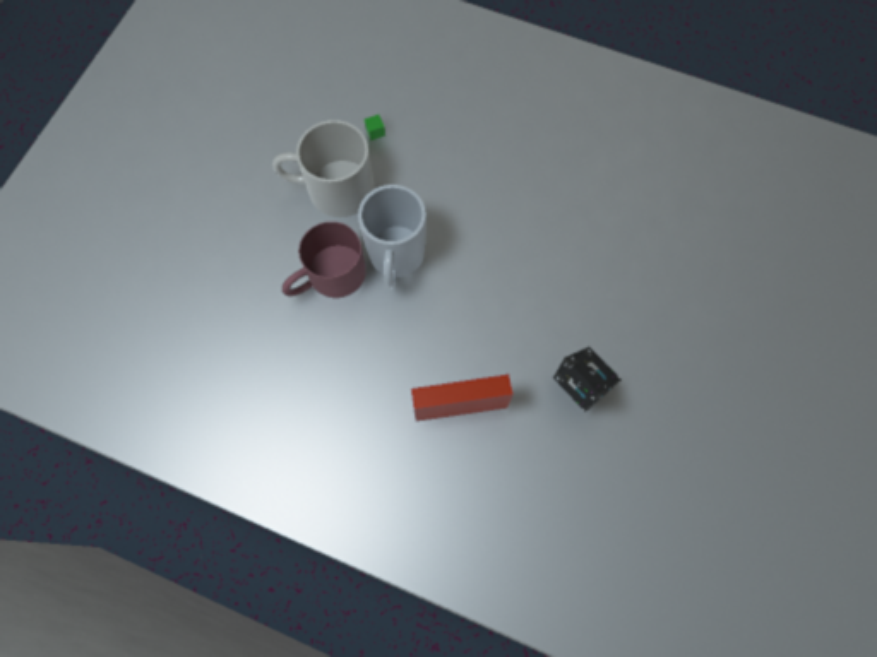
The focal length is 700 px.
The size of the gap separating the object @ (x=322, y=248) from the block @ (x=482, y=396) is 16 centimeters.
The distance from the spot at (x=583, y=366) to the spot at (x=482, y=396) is 12 centimeters.
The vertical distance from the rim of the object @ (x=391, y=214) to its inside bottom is 9 centimeters.
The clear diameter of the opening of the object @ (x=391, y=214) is 7 centimeters.
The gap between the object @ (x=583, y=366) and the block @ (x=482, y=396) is 6 centimeters.
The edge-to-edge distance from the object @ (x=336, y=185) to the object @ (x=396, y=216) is 4 centimeters.
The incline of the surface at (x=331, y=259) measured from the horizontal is 1°.
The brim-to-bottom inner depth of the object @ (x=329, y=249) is 6 centimeters.
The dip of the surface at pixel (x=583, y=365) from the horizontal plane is 52°.
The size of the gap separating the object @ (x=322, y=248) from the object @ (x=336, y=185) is 4 centimeters.
